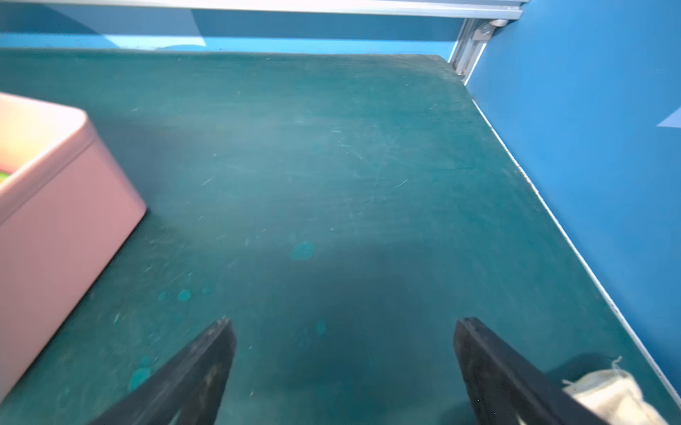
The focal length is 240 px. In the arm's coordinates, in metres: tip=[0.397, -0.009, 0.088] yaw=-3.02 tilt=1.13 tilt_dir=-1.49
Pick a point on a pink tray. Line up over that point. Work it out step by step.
Pink tray: at (72, 204)
Going straight down, the gripper lands at: (339, 367)
Gap right in the image ≈ -0.168 m
Gap up in the image ≈ 0.072 m
Image right, in the arm's axes = (cos(yaw), sin(yaw)) = (cos(-3.02), sin(-3.02)) = (-0.993, -0.121)
Image up, in the arm's axes = (-sin(yaw), cos(yaw)) = (0.121, -0.993)
Move = gap right × image right + gap up × image up = -0.168 × (-0.993, -0.121) + 0.072 × (0.121, -0.993) = (0.176, -0.051) m
Goal = tip + move = (0.397, -0.009) + (0.176, -0.051) = (0.573, -0.060) m
Distance to move = √(0.176² + (-0.051)²) = 0.183 m
Lined up to begin with (within 0.02 m)? 0.183 ≥ 0.02, so no
